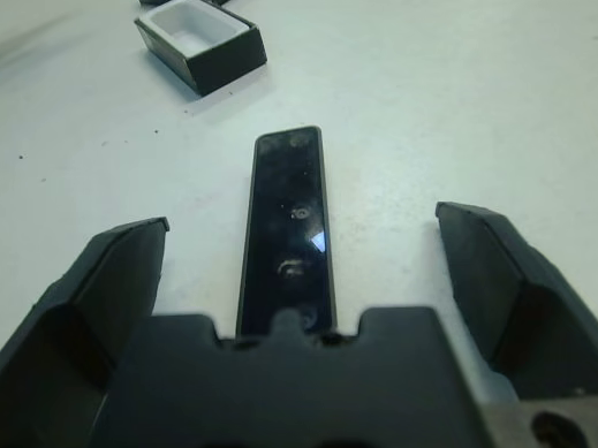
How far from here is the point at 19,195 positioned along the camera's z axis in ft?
0.59

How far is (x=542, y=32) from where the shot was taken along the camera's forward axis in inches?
6.97

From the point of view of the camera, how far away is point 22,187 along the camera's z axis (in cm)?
18.6

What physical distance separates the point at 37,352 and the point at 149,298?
40 millimetres

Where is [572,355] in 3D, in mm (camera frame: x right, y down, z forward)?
(52, 25, 64)

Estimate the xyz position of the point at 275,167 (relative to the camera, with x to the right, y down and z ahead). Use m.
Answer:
(-0.009, -0.022, 0.132)

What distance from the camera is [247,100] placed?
0.20 m

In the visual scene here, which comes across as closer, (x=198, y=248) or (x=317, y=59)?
(x=198, y=248)

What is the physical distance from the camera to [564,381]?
66mm

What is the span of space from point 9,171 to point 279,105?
0.532ft

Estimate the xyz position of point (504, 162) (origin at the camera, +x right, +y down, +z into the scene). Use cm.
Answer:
(7.9, -2.3, 13.2)

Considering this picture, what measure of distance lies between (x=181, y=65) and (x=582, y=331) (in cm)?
21.9

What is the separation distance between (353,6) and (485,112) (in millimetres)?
143

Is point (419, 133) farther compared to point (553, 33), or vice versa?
point (553, 33)

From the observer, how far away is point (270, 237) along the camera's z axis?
113 millimetres

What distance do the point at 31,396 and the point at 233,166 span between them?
0.386 feet

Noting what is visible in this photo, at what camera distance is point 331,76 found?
0.634 ft

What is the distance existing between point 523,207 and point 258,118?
12.8cm

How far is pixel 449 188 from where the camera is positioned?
0.13 metres

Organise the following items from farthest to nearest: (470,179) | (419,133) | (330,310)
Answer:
(419,133)
(470,179)
(330,310)

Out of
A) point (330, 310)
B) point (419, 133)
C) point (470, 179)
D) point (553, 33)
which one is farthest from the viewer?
point (553, 33)

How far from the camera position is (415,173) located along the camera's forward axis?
0.453ft

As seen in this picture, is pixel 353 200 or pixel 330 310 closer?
pixel 330 310
